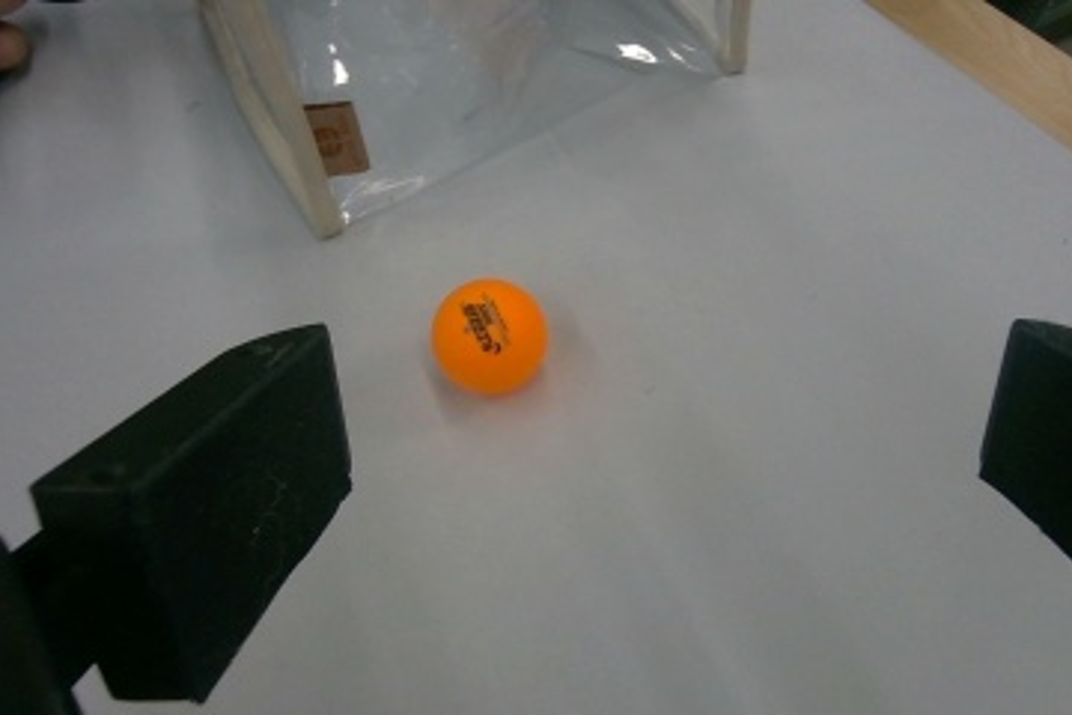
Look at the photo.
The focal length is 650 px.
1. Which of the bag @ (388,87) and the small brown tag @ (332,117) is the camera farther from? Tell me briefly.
The bag is the farther one.
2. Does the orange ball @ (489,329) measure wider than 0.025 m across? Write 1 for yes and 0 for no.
1
